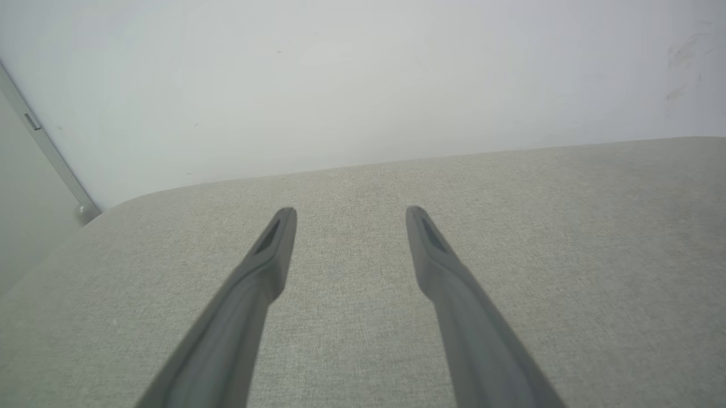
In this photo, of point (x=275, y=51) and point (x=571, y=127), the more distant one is point (x=571, y=127).
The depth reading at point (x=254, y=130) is 60.0 centimeters.
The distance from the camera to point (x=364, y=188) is 36.3 centimeters.
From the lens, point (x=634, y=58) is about 54.0 centimeters away.
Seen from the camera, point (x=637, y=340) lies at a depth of 17.0 centimeters.
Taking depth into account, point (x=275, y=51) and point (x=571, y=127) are 66.2 centimeters apart.
